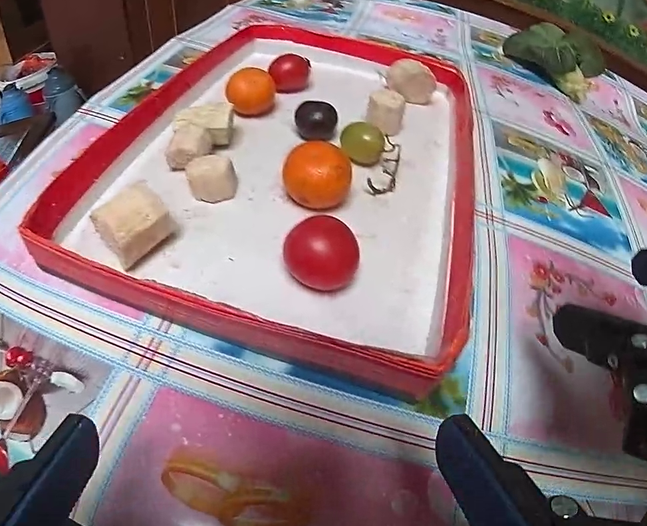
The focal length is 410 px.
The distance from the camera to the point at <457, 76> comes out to 31 cm.
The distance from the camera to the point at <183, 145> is 21 cm.
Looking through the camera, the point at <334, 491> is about 13 cm away.
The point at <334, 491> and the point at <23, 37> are 222 cm apart.
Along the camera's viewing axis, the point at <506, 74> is 42 cm out.
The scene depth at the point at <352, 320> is 17 cm.
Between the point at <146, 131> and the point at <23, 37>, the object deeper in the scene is the point at <23, 37>.
